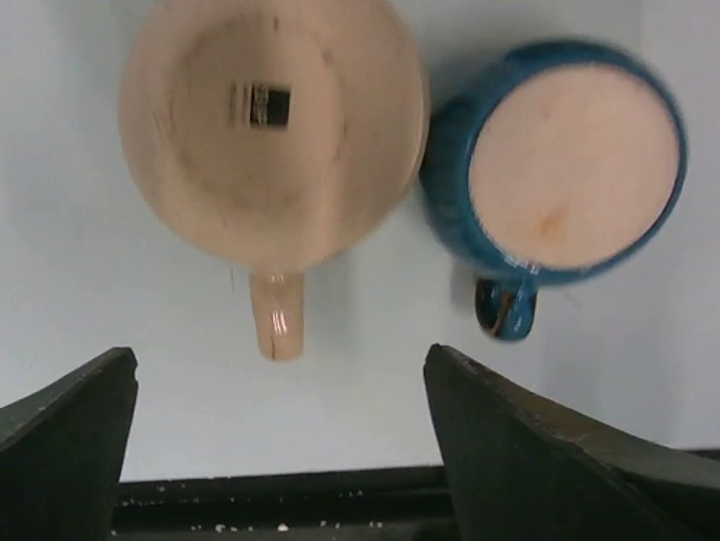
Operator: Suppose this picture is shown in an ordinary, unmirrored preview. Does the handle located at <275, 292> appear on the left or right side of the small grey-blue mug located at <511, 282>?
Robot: left
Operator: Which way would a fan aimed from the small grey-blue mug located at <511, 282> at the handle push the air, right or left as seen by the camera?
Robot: left
